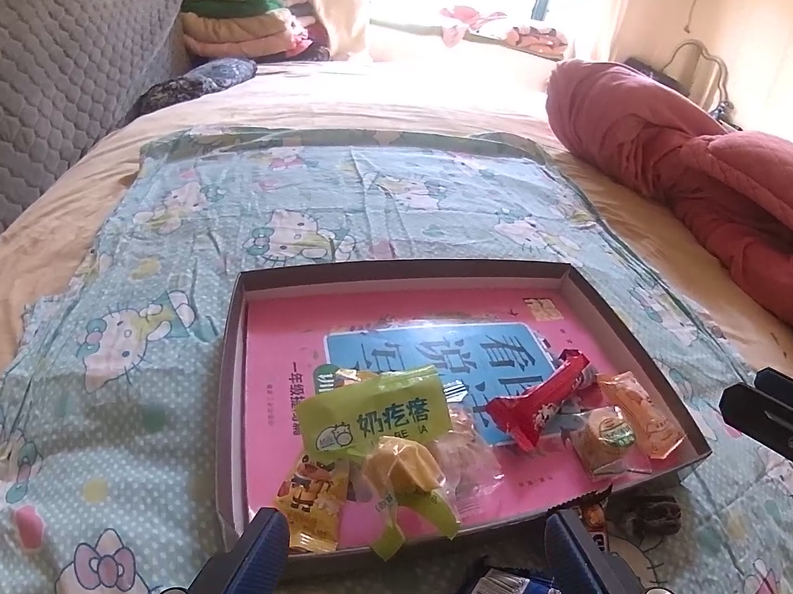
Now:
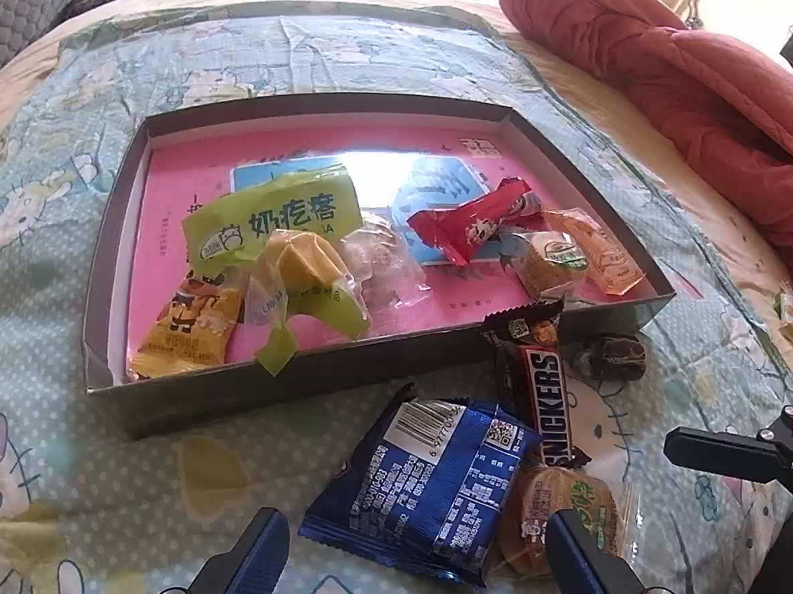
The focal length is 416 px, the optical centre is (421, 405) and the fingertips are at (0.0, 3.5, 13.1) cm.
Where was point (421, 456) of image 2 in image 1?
out of view
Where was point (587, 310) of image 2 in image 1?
[631, 486]
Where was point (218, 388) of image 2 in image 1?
[336, 563]
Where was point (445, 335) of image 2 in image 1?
[516, 525]
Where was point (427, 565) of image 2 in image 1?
out of view
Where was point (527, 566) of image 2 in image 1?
out of view
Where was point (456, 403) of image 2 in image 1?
[522, 576]
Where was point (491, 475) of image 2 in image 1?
out of view
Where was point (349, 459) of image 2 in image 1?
out of view
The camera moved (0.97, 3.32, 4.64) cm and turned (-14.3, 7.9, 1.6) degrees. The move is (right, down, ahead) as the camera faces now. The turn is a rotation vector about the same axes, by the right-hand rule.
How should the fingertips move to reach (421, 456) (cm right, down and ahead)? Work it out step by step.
In image 1: out of view, so can't triangulate
Depth by eye ≈ 14.7 cm
Right of the camera = (x − centre x) × depth ÷ focal length = (421 − 421) × 14.7 ÷ 416 = 0.0 cm
Down from the camera = (y − centre y) × depth ÷ focal length = (456 − 405) × 14.7 ÷ 416 = 1.8 cm
Offset = (right, down, depth) − fingertips = (0.0, 1.8, 14.7) − (0.0, 3.5, 13.1) = (0.0, -1.7, 1.6) cm
Is that point where the fingertips would close? no
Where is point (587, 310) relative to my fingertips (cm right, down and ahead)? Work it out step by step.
In image 1: (631, 486)
Lens distortion: too large to triangulate
Depth by eye ≈ 18.3 cm
Right of the camera ≈ 7.9 cm
Down from the camera ≈ -4.5 cm
Offset = (right, down, depth) − fingertips = (7.9, -4.5, 18.3) − (0.0, 3.5, 13.1) = (7.9, -8.0, 5.2) cm
Is that point where the fingertips would close? no
